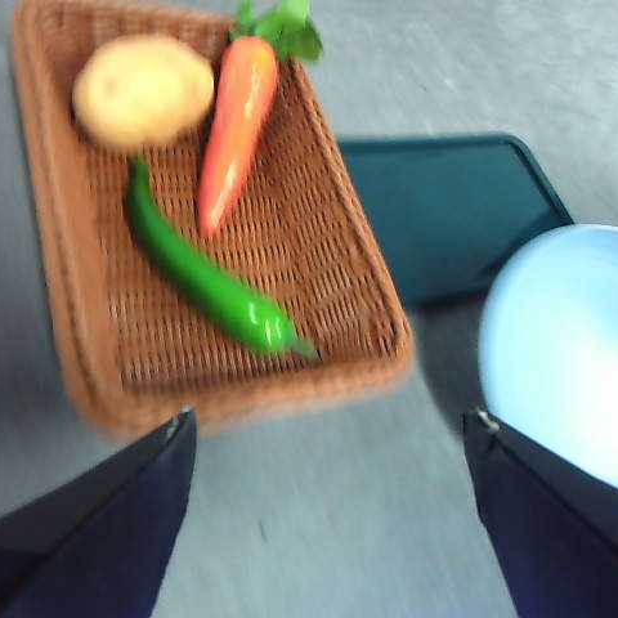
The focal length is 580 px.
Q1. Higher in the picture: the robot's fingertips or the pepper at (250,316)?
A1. The pepper at (250,316).

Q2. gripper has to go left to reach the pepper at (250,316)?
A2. Yes.

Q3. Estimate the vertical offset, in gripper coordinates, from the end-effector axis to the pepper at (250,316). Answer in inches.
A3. 2.0 inches down.

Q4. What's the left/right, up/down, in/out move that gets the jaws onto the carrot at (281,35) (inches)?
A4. 1.4 inches left, 4.3 inches up, 13.3 inches forward.

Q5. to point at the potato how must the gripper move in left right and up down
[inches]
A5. 4.6 inches left, 2.9 inches up.

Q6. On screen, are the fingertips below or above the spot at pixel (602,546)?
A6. Above.

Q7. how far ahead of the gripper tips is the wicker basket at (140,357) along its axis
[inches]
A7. 7.5 inches.

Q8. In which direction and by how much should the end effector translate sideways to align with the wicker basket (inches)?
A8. 4.4 inches left.

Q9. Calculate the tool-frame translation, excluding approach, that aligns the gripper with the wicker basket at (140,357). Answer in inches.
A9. 4.4 inches left, 2.8 inches down.

